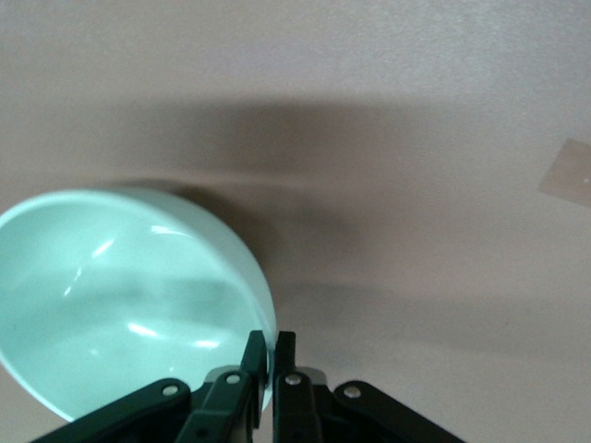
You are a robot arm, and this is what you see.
What depth does the camera see pixel x=456, y=263 at (mm)? Roughly is fine. Don't use digits. one hundred seventy-three millimetres
Find the distance between pixel x=387, y=307 and the camera. Report lengths in mm. Roughly is fine. Don't use digits. one hundred eighty-eight millimetres
What's the z-distance of pixel x=115, y=169 from the camera (mm)? Roughly is fine. Don't use digits. one hundred eighty-one millimetres
Could you check if pixel x=103, y=217 is closer to the camera than 300 millimetres? (yes/no) yes
Pixel x=131, y=268 — depth (mm)? Roughly is fine. Don't use digits. one hundred eighty-nine millimetres
Depth estimate for pixel x=267, y=212, please. Report lengths in mm. Roughly is fine. Don't use digits. one hundred seventy-eight millimetres
So how far away from us is pixel x=92, y=403 in this picture (mm)? Roughly is fine. Don't use digits. one hundred seventy-four millimetres
